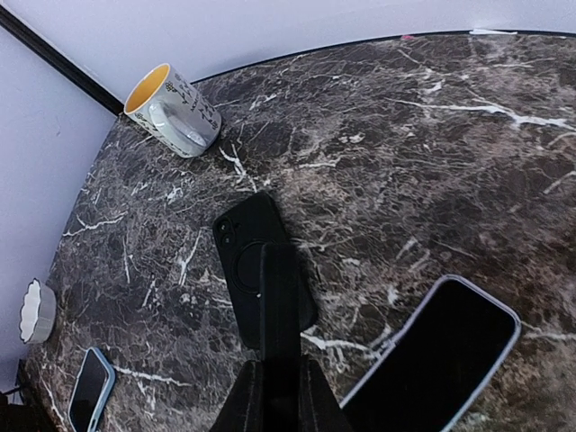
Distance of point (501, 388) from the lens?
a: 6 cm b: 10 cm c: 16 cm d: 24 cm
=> c
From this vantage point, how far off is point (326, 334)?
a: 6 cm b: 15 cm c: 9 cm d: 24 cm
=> d
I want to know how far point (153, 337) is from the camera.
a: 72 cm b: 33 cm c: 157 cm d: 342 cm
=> b
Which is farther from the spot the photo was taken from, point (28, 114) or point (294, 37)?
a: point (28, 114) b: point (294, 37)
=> a
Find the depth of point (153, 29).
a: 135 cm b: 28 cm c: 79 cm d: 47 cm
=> d
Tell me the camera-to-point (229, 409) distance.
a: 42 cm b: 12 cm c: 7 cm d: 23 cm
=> c
